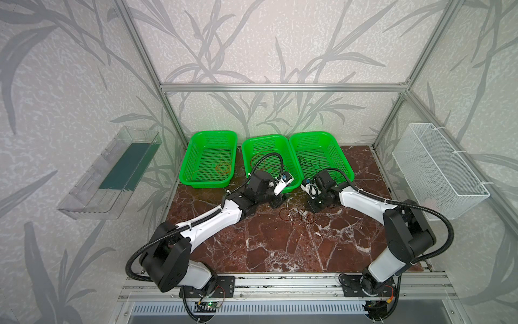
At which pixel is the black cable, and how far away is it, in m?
(306, 161), 1.142 m
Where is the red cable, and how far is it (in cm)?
(251, 161), 115.9 cm
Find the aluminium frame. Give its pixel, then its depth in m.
(404, 88), 0.965 m
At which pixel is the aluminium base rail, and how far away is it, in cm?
(444, 286), 77.0 cm
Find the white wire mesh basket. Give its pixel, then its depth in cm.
(451, 190), 61.5 cm
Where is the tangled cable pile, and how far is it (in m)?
(296, 214), 0.950 m
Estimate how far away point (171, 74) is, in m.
0.934
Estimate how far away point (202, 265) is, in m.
0.640
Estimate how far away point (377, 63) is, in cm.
90.1
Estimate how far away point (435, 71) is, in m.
0.835
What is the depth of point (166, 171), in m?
1.061
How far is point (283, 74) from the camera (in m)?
0.944
